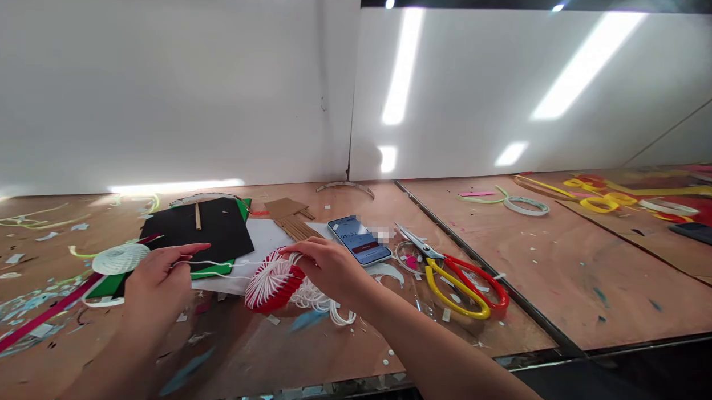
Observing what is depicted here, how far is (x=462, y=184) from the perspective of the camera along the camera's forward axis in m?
0.698

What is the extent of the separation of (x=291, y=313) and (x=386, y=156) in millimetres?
564

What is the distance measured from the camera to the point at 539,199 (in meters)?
0.648

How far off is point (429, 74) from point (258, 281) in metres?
0.676

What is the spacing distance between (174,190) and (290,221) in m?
0.488

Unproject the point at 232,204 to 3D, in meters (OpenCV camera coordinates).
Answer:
(-0.361, 0.016, 0.480)

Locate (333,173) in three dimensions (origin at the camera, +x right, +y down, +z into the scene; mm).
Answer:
(-85, -125, 650)

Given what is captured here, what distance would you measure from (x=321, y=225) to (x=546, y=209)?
616mm

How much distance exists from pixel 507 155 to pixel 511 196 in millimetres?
227

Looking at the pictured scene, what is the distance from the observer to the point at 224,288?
0.873 ft

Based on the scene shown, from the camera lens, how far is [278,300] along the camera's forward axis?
0.710 ft

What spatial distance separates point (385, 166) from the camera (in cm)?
61.9

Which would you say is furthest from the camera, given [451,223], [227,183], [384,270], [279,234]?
[227,183]

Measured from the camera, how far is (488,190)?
2.191 ft

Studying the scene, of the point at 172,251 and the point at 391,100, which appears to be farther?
the point at 391,100

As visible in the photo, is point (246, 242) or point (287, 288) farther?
point (246, 242)

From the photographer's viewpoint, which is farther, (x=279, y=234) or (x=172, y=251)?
(x=279, y=234)

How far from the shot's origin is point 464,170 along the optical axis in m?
0.720

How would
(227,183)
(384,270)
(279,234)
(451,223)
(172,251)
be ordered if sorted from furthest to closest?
(227,183), (451,223), (279,234), (384,270), (172,251)

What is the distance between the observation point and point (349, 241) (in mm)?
378

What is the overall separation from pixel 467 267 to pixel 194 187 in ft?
2.702

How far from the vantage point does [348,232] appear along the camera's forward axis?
1.305 feet

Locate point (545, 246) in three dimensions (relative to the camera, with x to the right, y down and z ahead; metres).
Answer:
(0.396, 0.131, 0.450)
